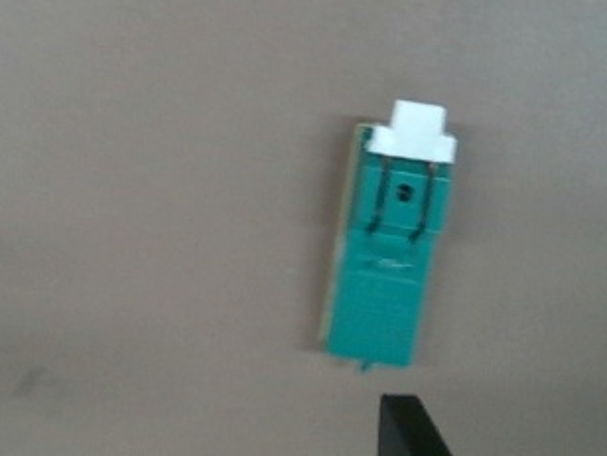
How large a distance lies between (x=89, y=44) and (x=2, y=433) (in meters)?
0.225

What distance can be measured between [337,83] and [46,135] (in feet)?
0.534

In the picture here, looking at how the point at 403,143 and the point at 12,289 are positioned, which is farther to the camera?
the point at 12,289

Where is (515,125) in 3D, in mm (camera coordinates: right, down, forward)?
(112, -56, 422)

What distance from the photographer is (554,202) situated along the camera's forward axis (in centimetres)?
42.9

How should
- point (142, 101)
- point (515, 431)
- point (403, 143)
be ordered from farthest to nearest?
point (515, 431)
point (142, 101)
point (403, 143)

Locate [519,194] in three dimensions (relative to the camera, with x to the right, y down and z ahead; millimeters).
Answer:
(114, -19, 427)

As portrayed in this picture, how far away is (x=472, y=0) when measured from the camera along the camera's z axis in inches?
16.19

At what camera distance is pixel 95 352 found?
0.426 m

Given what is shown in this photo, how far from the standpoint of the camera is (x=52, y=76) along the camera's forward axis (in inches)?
15.87

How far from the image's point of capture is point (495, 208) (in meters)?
0.427

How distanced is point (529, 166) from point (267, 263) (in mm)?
149

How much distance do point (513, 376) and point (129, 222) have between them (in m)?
0.225

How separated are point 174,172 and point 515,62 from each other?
192 mm

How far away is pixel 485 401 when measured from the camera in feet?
1.447

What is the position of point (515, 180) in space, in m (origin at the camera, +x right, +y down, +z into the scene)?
(0.112, -0.026, 0.426)

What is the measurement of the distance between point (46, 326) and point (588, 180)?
0.306 meters

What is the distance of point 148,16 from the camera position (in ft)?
1.318

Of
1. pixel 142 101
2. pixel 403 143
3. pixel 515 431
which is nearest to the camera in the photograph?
pixel 403 143

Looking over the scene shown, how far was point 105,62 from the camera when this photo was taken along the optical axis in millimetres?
404

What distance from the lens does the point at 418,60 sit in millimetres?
414

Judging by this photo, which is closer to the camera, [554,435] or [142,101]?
[142,101]
